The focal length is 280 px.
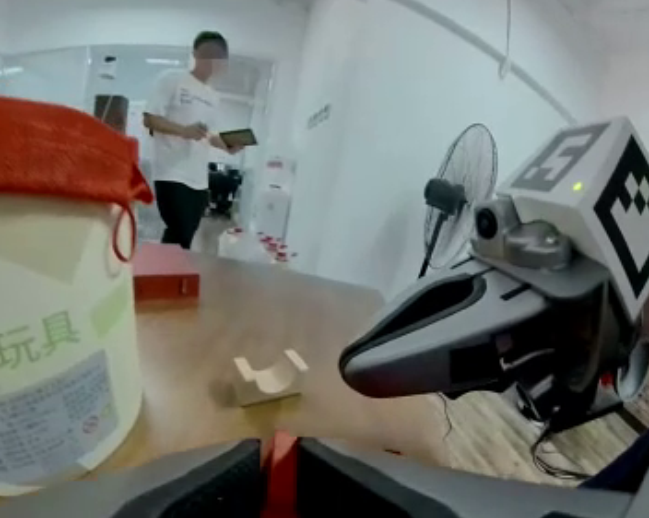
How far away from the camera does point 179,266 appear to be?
384 mm

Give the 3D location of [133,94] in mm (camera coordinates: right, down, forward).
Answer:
(-2079, -1990, 2578)

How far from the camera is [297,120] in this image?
2.71m

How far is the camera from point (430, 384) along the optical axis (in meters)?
0.13

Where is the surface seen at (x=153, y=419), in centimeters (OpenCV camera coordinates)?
(-12.5, 11.8, 16.0)

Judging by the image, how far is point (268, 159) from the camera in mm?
2527

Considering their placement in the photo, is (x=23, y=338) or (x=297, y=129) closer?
(x=23, y=338)

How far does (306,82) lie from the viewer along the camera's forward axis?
2501mm

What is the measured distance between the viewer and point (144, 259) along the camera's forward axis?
0.38 m

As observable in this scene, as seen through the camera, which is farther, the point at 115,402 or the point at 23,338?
the point at 115,402

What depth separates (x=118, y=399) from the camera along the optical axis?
129 mm

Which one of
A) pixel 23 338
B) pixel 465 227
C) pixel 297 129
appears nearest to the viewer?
pixel 23 338

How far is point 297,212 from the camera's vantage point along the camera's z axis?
7.585 feet

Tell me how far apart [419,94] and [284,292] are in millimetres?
1631

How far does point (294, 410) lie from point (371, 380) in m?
0.11

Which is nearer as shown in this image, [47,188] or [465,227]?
[47,188]

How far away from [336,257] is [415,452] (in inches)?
59.52

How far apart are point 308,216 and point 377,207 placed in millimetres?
553

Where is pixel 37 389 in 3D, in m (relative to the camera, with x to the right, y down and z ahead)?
(-0.127, 0.055, 0.076)

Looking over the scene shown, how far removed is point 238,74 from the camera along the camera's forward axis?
3.24 m

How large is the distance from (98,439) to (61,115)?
0.17 meters

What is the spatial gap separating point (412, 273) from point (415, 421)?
5.579ft

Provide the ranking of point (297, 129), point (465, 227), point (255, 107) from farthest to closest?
1. point (255, 107)
2. point (297, 129)
3. point (465, 227)
